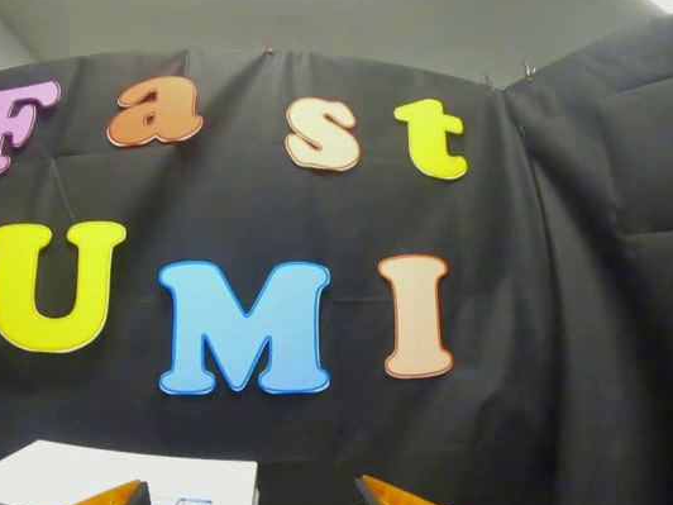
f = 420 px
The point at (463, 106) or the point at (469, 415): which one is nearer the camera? point at (469, 415)
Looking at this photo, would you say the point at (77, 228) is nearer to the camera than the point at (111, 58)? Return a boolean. true
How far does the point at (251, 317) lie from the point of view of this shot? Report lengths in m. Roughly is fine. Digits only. 0.76
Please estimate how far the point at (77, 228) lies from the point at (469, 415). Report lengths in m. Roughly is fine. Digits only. 0.97
